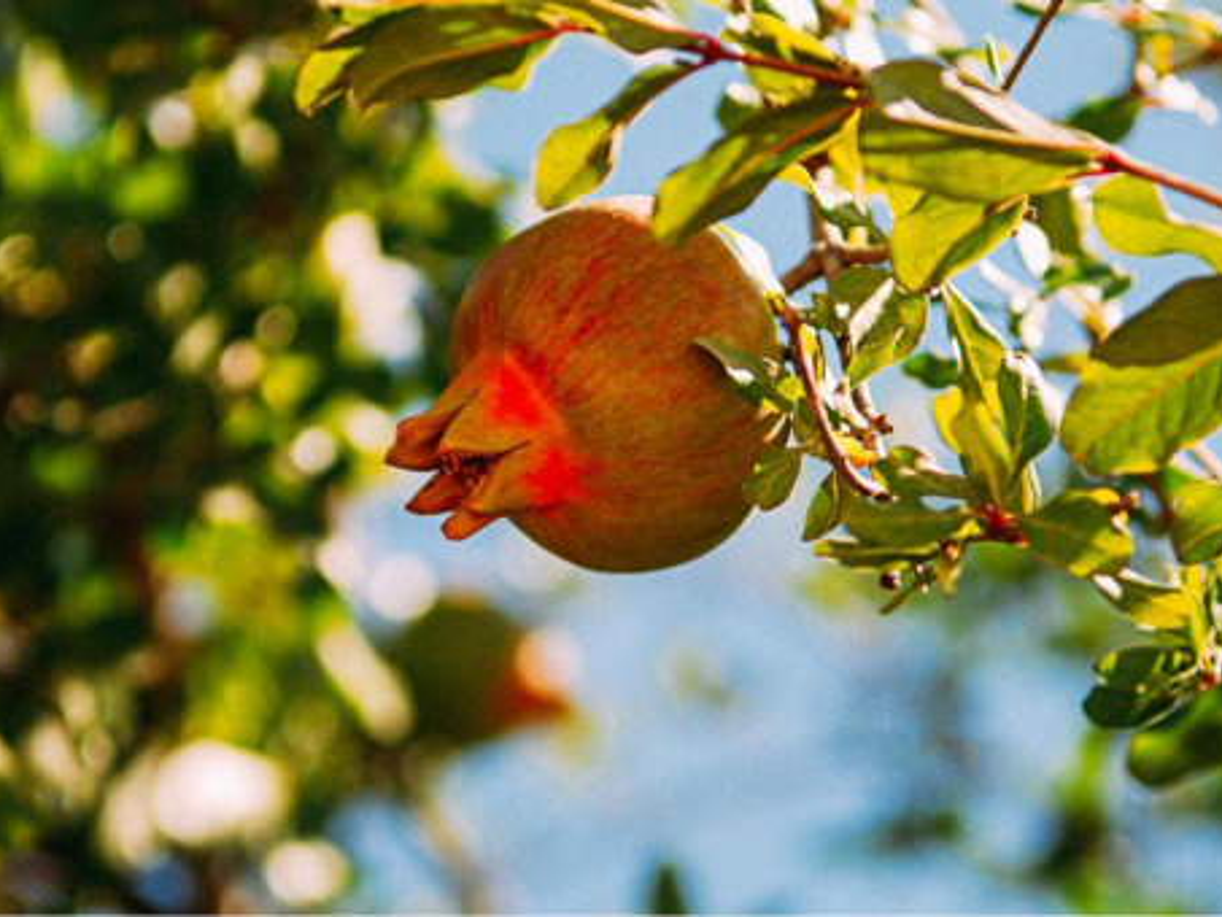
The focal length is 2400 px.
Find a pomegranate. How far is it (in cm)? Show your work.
Pixel: (597, 395)
Endpoints: (519, 527), (702, 233)
Size in the image = √((702 − 519)² + (527 − 233)²) = 346 px
Physical size ≈ 7.5 cm
Depth = focal length × physical size ÷ size in the image = 2400 × 7.5 ÷ 346 = 52.0 cm
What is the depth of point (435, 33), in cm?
47.6
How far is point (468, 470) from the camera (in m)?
0.55
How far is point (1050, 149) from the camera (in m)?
0.45
